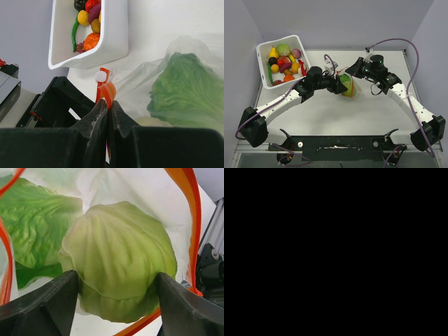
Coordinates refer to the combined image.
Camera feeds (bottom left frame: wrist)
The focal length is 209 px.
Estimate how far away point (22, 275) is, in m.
0.20
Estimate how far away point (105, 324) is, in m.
0.36
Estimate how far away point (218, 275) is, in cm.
46.9
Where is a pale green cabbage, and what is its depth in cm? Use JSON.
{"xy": [119, 250], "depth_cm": 12.9}
